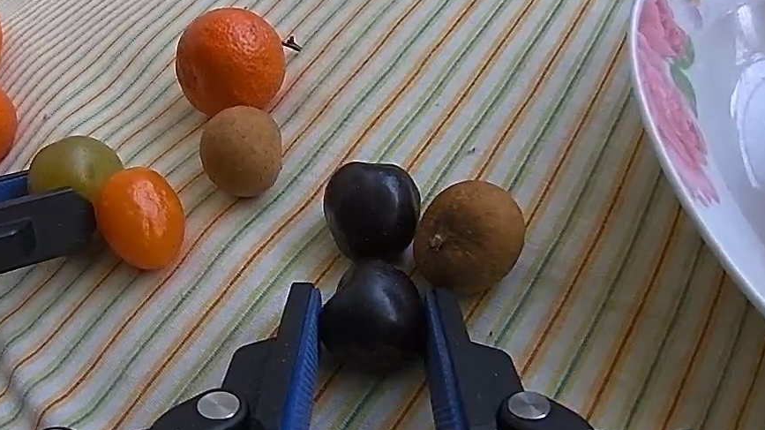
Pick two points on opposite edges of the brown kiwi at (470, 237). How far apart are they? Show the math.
Actual span ≈ 2.4 cm
Edge pixels: (421, 218), (519, 257)
Span in the image = √((519 - 421)² + (257 - 218)²) = 105 px
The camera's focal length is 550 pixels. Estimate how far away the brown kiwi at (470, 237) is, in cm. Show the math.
Depth = focal length × actual span / span in the image = 550 × 2.4 / 105 = 12.6 cm
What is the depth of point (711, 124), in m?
0.129
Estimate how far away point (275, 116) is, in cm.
17.8
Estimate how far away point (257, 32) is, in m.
0.166
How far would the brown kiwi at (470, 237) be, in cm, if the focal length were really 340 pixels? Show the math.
Depth = focal length × actual span / span in the image = 340 × 2.4 / 105 = 7.8 cm
